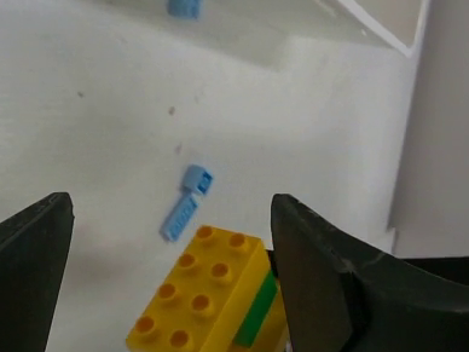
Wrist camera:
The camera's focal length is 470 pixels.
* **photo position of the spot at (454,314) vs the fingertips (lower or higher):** lower
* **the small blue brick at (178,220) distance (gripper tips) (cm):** 16.5
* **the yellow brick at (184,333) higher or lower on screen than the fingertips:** lower
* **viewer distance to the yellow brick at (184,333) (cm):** 17.5
